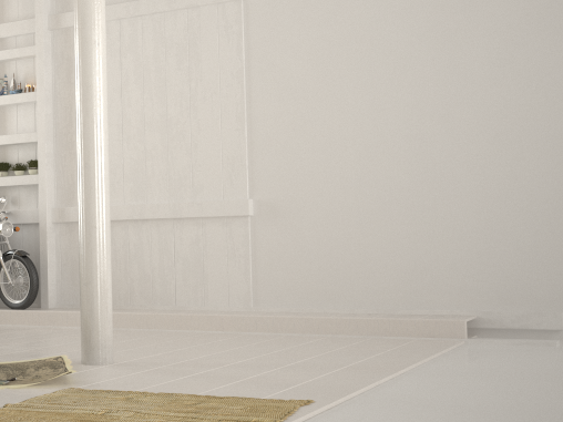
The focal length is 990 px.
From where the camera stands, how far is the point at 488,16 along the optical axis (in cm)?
962

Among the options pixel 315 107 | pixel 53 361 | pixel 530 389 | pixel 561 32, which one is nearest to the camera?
pixel 530 389

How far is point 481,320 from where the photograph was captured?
31.3ft

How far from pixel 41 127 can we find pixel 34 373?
16.8ft

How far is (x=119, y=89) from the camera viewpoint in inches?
428

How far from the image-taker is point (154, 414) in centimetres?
497

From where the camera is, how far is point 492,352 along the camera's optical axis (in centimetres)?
831

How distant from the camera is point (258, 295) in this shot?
10.3 metres

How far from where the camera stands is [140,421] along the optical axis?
4818mm

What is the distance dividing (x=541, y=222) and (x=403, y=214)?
1.17m

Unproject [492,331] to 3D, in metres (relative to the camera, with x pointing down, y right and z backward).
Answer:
(1.08, 1.83, -9.56)

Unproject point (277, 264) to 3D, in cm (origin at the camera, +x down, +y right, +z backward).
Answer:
(54, -5, -1024)

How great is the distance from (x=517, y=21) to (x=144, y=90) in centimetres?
373

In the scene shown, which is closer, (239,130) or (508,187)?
(508,187)

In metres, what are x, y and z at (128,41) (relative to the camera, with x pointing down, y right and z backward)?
(-1.88, -1.66, -10.84)

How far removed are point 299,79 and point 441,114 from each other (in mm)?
1410

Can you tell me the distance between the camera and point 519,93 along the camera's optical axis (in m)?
9.52

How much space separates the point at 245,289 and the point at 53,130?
2.93m

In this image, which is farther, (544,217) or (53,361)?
(544,217)

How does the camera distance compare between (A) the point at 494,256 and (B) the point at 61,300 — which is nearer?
(A) the point at 494,256

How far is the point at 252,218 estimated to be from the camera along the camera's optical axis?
10.3 metres

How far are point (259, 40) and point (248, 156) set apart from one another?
1.20m

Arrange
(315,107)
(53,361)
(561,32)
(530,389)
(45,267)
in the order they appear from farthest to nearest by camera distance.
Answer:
(45,267)
(315,107)
(561,32)
(53,361)
(530,389)
